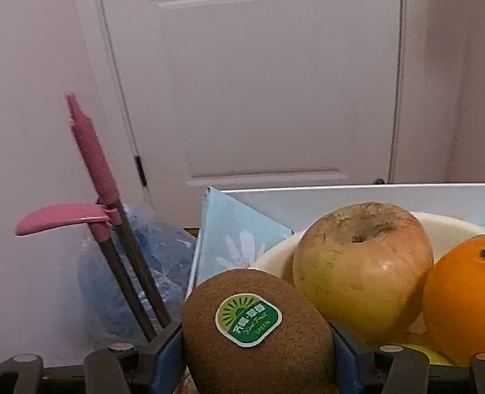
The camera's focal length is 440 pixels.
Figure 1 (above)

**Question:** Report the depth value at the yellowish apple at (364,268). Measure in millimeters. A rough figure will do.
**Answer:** 188 millimetres

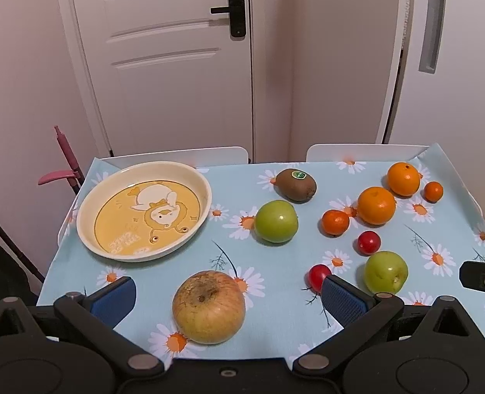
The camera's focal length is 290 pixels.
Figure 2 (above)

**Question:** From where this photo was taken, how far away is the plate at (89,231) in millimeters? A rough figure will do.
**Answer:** 373 millimetres

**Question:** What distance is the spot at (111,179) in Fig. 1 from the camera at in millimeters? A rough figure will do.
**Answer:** 409 millimetres

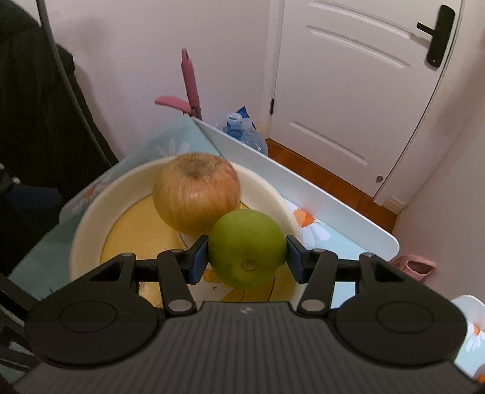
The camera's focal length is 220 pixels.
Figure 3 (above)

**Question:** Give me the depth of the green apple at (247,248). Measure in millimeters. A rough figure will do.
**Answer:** 114 millimetres

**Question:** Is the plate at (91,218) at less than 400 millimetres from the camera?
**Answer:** Yep

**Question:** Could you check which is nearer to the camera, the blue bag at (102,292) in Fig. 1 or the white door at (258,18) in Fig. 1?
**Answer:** The blue bag

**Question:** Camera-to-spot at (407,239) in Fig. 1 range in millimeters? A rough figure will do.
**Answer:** 195 millimetres

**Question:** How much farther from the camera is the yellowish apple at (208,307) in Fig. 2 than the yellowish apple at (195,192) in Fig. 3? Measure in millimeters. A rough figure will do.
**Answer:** 85 millimetres

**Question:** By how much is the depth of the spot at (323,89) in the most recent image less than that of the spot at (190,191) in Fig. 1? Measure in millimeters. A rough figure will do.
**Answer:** 402 millimetres

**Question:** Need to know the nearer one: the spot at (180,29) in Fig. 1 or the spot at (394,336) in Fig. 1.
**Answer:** The spot at (394,336) in Fig. 1

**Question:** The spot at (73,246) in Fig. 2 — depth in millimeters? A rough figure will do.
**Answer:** 355 millimetres

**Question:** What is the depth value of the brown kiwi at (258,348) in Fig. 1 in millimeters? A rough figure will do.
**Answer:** 122 millimetres

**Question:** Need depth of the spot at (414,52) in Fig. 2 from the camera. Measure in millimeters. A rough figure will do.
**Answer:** 440 millimetres

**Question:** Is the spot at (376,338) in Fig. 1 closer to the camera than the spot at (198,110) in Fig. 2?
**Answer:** Yep

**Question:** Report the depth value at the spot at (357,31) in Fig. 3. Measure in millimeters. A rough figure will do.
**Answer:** 686 millimetres

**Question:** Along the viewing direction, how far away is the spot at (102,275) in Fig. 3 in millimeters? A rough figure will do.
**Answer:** 69 millimetres

